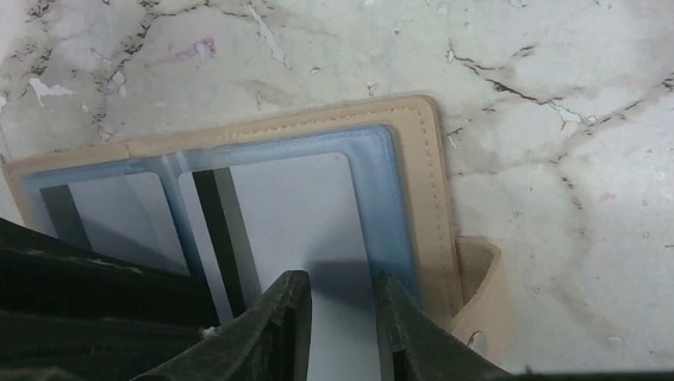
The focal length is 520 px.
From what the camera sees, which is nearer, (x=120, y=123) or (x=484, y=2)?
(x=484, y=2)

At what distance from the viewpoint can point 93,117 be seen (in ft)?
0.582

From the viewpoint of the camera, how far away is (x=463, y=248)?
142 mm

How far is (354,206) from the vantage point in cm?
14.6

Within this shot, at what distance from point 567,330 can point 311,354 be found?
0.078 meters

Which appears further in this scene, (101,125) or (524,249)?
(101,125)

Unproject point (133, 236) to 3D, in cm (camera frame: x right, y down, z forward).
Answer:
(-6.8, 1.6, 17.5)

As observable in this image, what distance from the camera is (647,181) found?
0.122m

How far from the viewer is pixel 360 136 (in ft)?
0.468

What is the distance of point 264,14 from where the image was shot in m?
0.145

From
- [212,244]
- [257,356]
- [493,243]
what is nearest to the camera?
[257,356]

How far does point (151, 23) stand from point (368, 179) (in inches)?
3.16

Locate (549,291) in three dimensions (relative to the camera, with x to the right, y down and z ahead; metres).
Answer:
(0.059, 0.028, 0.139)

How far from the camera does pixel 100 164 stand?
174mm

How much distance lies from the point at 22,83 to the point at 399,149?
135 millimetres

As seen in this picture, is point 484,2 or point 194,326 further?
point 194,326

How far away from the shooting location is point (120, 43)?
0.164 metres

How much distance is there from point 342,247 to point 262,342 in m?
0.061

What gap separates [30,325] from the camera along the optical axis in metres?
0.125

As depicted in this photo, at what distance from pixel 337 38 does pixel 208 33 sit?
0.130 feet

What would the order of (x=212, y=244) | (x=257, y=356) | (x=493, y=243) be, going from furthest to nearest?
(x=212, y=244), (x=493, y=243), (x=257, y=356)

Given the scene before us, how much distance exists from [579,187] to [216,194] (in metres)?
0.103

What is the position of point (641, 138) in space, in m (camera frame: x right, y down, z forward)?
(0.073, -0.012, 0.120)
